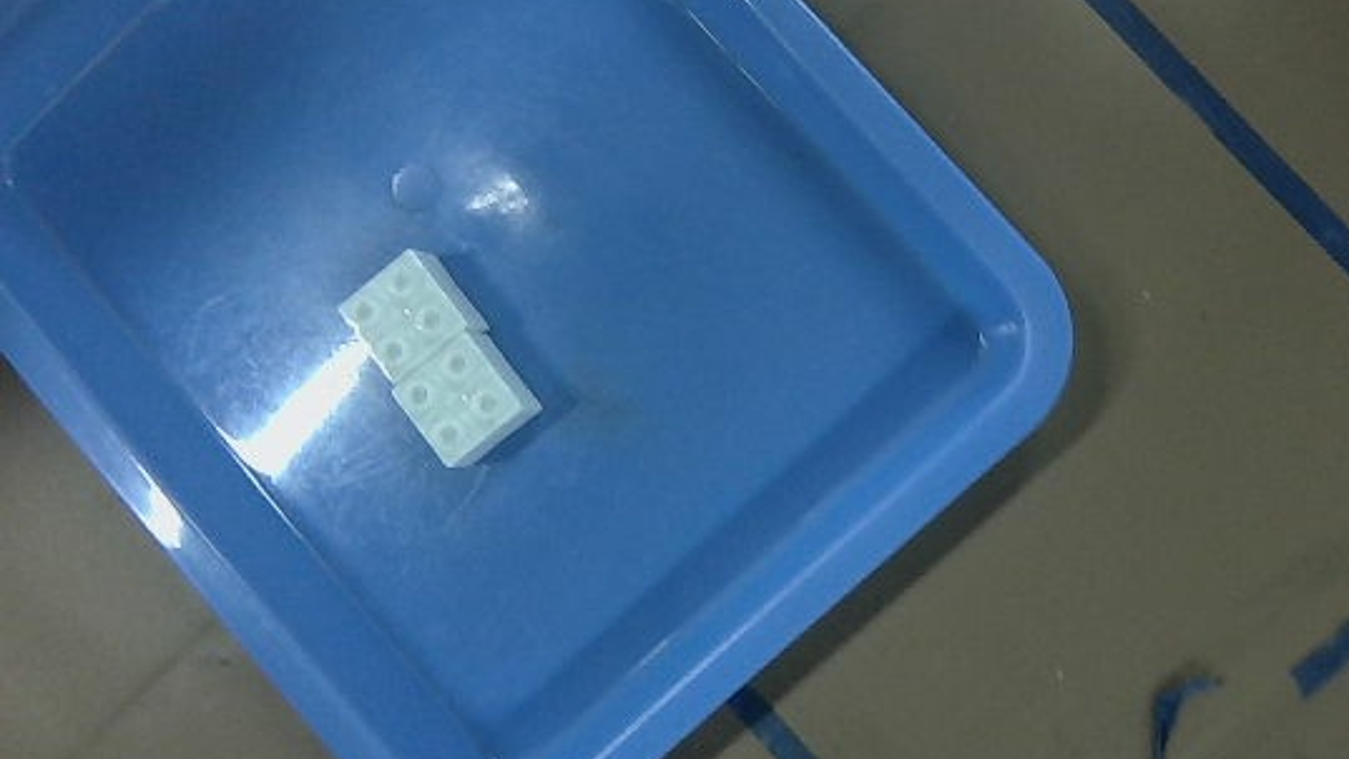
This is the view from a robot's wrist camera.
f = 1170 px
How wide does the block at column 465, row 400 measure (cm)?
3.6 cm.

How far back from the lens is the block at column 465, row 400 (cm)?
37.5 cm.

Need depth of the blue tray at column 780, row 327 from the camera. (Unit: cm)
38.5 cm.

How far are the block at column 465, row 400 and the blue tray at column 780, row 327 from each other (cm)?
10.4 cm.

